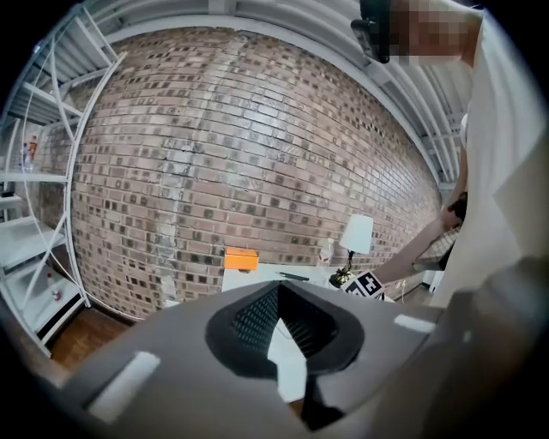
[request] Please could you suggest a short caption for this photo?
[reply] Gripper's view of a brick-walled room
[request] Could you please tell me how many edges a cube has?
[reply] Twelve edges
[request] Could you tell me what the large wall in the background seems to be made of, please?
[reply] It seems to be made of bricks.
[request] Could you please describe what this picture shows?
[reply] A wide-angle view past a dark gripper shows a white table with an orange box and a lamp against a brick wall, with white metal shelving on the left and a person on the right.
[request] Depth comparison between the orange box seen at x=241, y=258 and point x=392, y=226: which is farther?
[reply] point x=392, y=226
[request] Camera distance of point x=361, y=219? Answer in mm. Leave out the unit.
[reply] 613
